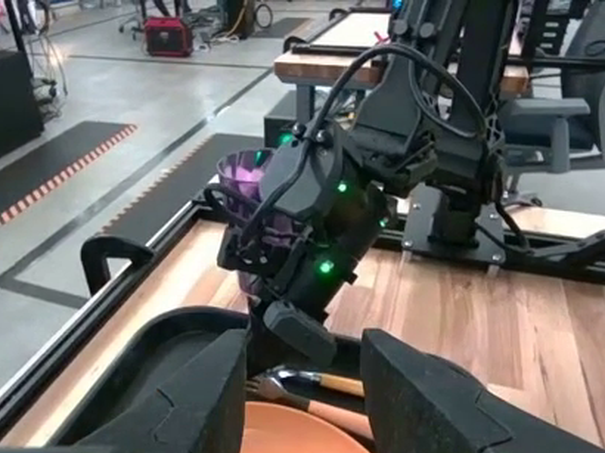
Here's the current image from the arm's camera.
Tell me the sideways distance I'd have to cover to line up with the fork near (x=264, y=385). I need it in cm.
1.2 cm left.
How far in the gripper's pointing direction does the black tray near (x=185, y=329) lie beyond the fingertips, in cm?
About 37.8 cm.
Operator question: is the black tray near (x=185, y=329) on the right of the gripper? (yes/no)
No.
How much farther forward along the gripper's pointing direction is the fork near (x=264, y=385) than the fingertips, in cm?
About 29.4 cm.
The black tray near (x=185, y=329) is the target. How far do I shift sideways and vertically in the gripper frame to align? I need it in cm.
10.1 cm left, 18.8 cm down.
